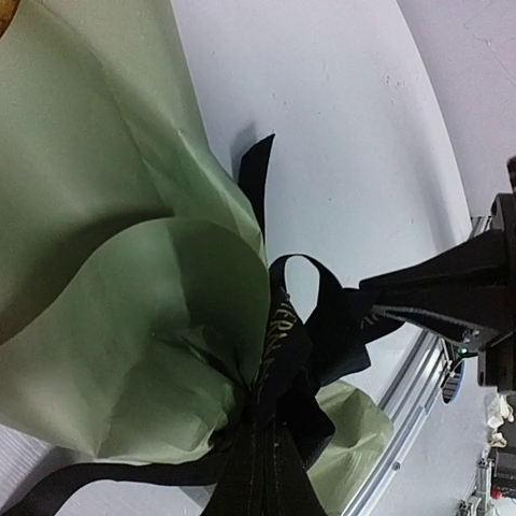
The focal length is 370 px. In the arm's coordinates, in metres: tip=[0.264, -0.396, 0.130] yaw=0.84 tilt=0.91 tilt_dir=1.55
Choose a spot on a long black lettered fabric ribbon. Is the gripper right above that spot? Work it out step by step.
Long black lettered fabric ribbon: at (284, 432)
Going straight down, the gripper lands at: (112, 362)
Offset right in the picture ~ -0.004 m
Offset up in the picture ~ 0.006 m (measured parallel to the ground, though from here the point appears below the landing spot)
Picture right, in the arm's axes = (cos(yaw), sin(yaw)) = (cos(0.84), sin(0.84)) = (0.667, 0.745)
Picture up, in the arm's axes = (-sin(yaw), cos(yaw)) = (-0.745, 0.667)
Move = offset right * picture right + offset up * picture up = -0.004 * (0.667, 0.745) + 0.006 * (-0.745, 0.667) = (-0.007, 0.001) m
New position = tip + move = (0.264, -0.396) + (-0.007, 0.001) = (0.257, -0.395) m
Length of the move = sqrt((-0.007)**2 + 0.001**2) = 0.007 m
Lined up (within 0.02 m)? 0.007 < 0.02, so yes
